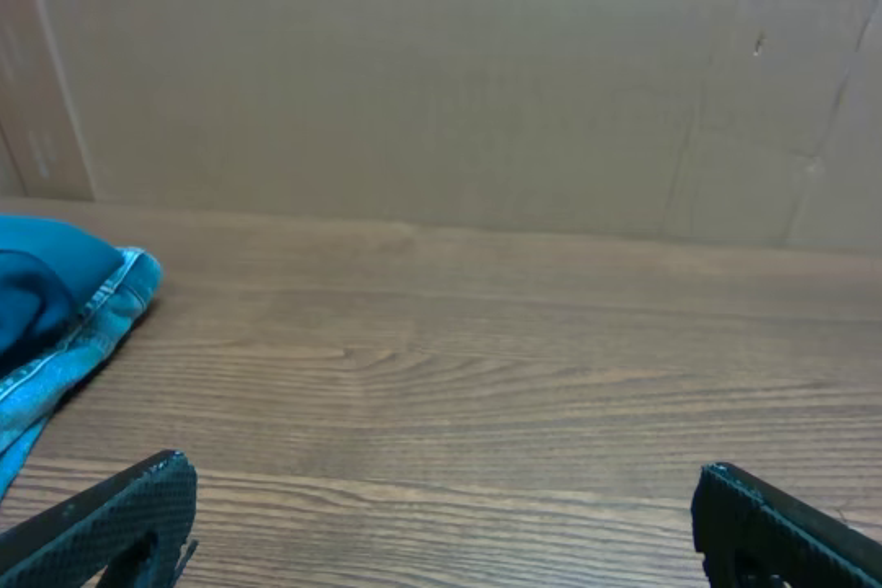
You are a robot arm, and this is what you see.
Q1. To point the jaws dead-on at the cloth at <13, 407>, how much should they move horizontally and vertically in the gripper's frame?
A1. 9.5 inches left / 4.5 inches down.

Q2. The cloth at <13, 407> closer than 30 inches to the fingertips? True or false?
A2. True.

